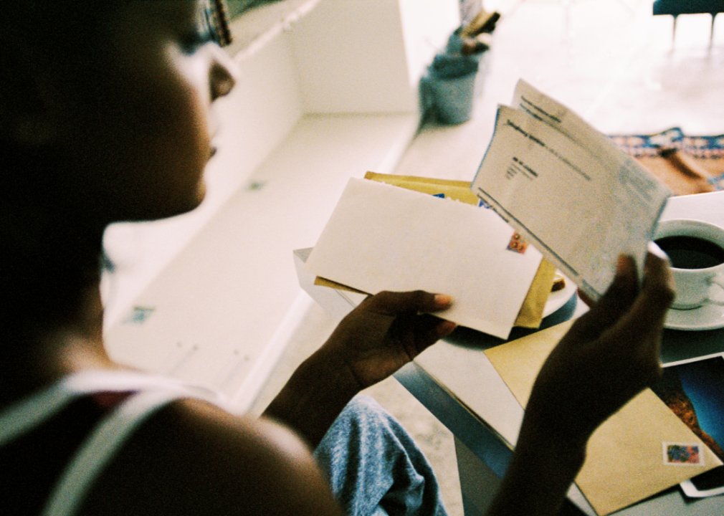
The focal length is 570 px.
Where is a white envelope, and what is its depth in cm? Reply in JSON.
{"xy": [427, 252], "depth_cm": 53.4}
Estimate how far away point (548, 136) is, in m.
0.449
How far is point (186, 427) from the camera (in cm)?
35.4
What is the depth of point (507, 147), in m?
0.490
